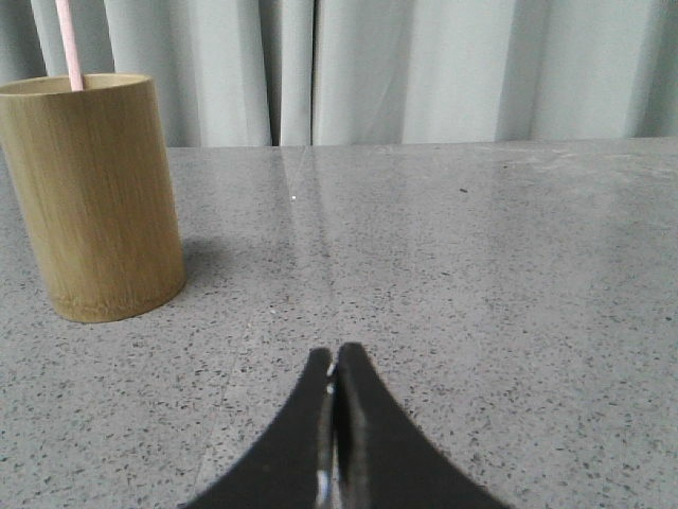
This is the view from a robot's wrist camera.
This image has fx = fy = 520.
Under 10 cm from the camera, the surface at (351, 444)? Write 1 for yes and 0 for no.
1
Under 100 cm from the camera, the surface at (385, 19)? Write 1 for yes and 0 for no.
1
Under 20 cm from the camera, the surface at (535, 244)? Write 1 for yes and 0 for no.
0
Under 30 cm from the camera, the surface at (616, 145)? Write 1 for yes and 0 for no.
0
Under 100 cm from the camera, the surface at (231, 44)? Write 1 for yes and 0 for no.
1
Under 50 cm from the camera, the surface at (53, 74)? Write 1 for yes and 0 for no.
0
